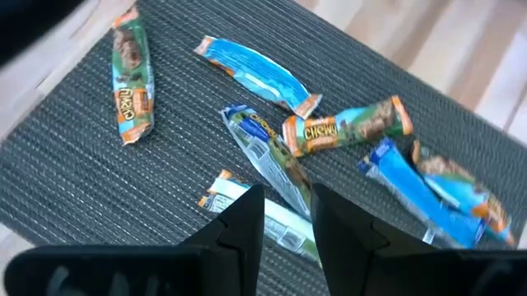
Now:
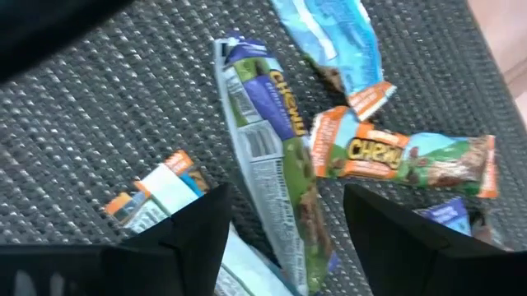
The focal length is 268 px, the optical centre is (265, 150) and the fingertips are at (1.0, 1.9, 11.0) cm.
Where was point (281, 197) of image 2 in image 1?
[278, 170]
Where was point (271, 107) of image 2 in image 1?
[254, 129]
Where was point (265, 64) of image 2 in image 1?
[246, 112]
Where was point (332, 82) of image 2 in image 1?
[284, 107]
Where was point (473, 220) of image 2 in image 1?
[409, 155]
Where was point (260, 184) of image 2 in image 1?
[268, 170]
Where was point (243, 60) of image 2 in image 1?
[234, 114]
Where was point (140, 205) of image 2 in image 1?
[213, 199]
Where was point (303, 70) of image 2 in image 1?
[270, 107]
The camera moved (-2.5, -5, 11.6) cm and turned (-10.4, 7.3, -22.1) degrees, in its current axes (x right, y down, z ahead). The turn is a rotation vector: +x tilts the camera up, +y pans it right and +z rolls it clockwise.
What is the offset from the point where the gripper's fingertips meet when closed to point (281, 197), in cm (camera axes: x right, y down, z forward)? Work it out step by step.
In image 1: (278, 170)
Lens distortion: small
With the camera's turn undone = (278, 170) rotated by (10.4, -7.3, 22.1) degrees = (245, 119)
Shift in y = 119 - 197 = -78 px
Pixels from centre = 119 - 150 = -31 px
Depth = (focal length × move down - pixels from centre × move ahead) / shift = (268 × (-5) - (-31) × 11.6) / (-78) = (-1340 - (-359.6)) / (-78) = -980.4 / (-78) = 12.6 cm
Right of the camera = (x - centre x) × depth / focal length = (281 - 265) × 12.6 / 268 = 0.8 cm
Down from the camera = (y - centre y) × depth / focal length = (197 - 150) × 12.6 / 268 = 2.2 cm
From the fingertips = (right, down, depth) - fingertips = (0.8, 2.2, 12.6) - (1.0, 1.9, 11.0) = (-0.2, 0.3, 1.6) cm
Would closing now pinch that exact spot? maybe
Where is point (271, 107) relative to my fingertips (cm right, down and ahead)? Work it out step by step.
In image 1: (254, 129)
Lens distortion: small
With the camera's turn undone = (254, 129) rotated by (10.4, -7.3, 22.1) degrees = (238, 70)
Shift in y = 70 - 107 = -37 px
Pixels from centre = 70 - 150 = -80 px
Depth = (focal length × move down - pixels from centre × move ahead) / shift = (268 × (-5) - (-80) × 11.6) / (-37) = (-1340 - (-928)) / (-37) = -412 / (-37) = 11.1 cm
Right of the camera = (x - centre x) × depth / focal length = (271 - 265) × 11.1 / 268 = 0.2 cm
Down from the camera = (y - centre y) × depth / focal length = (107 - 150) × 11.1 / 268 = -1.8 cm
From the fingertips = (right, down, depth) - fingertips = (0.2, -1.8, 11.1) - (1.0, 1.9, 11.0) = (-0.8, -3.7, 0.1) cm
Would closing now pinch that exact spot? no
